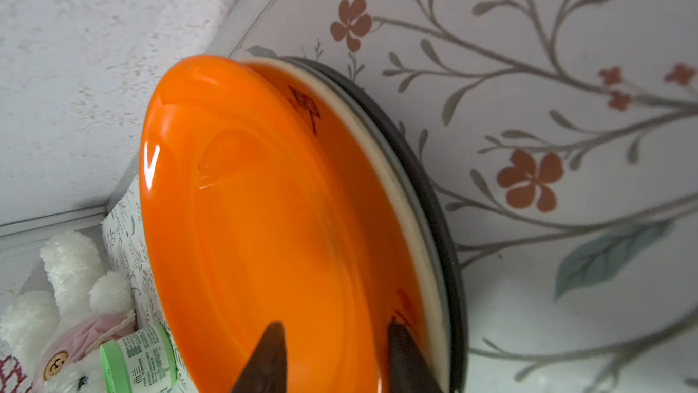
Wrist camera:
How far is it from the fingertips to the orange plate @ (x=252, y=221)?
3.1 in.
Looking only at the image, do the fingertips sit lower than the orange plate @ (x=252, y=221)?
Yes.
